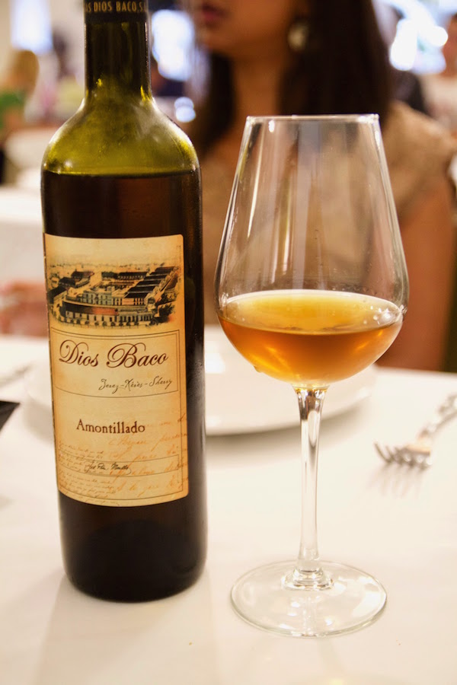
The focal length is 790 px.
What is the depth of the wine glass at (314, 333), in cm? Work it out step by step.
Edge pixels: (310, 117), (310, 638)
Physical size: about 37.4 cm
Apparent size = 638 - 117 = 521 px
Depth = focal length * physical size / apparent size = 790 * 37.4 / 521 = 56.7 cm
